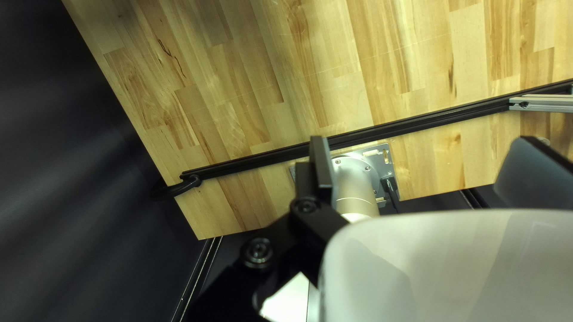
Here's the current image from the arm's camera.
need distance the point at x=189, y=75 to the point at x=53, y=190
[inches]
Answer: The distance separating the point at x=189, y=75 and the point at x=53, y=190 is roughly 11.4 in.
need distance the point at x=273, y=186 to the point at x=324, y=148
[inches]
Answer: The distance separating the point at x=273, y=186 and the point at x=324, y=148 is roughly 19.9 in.
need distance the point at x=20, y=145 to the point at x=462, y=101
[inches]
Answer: The distance separating the point at x=20, y=145 and the point at x=462, y=101 is roughly 27.2 in.
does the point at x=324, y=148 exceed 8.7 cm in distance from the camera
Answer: Yes
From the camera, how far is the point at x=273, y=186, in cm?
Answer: The point at x=273, y=186 sits 62.6 cm from the camera.
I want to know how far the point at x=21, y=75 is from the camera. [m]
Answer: From where the picture was taken, the point at x=21, y=75 is about 0.489 m away.
